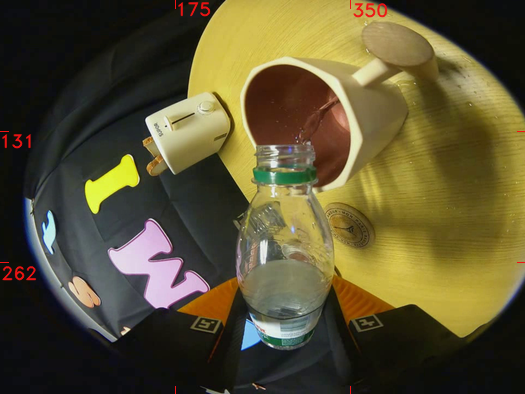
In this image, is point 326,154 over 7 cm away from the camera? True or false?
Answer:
true
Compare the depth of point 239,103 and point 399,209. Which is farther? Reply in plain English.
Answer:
Point 239,103 is the farther one.
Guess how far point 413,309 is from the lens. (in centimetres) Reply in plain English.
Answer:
Roughly 4.9 cm from the viewpoint.
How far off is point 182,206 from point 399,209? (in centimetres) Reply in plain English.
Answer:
I'd say 63.4 cm.
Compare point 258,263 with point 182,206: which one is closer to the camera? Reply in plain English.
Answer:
point 258,263
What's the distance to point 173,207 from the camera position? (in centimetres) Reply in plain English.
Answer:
Approximately 60.0 cm.
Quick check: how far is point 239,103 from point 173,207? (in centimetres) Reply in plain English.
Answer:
Roughly 47.7 cm in a straight line.
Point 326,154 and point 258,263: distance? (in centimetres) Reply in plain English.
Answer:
About 10.1 cm, straight-line.
